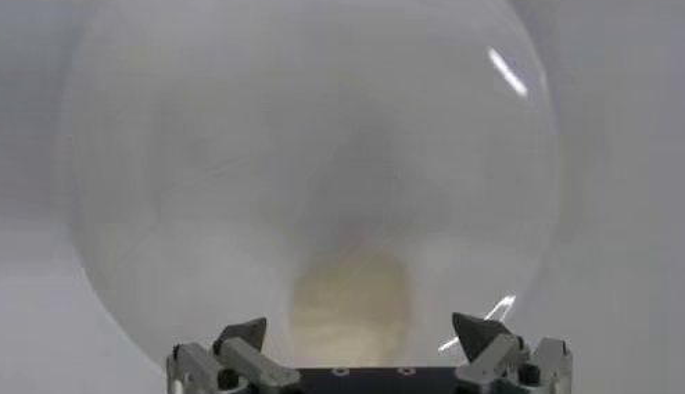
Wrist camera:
How far into the scene is pixel (488, 196), counting from the camera? Measure in inches.
Around 12.9 inches
Estimate the camera's range to pixel (46, 196). Measure in inches.
Around 10.4 inches
How far is it from pixel (488, 196) over to pixel (46, 196)? Measure in inches.
Around 11.1 inches
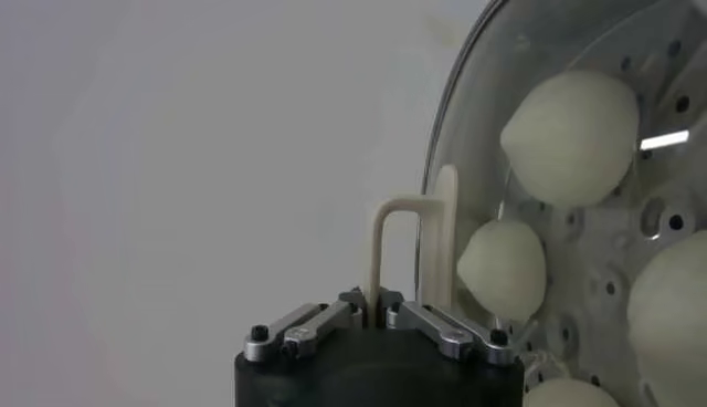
How far into the scene is pixel (664, 100), counting from the camera? Measure in inches.
Around 7.4 inches
Estimate the camera's range to pixel (403, 222). Measure in inches.
Around 19.5 inches
How far is it from pixel (664, 100) over to pixel (403, 222)? Measure in inches.
Around 13.0 inches
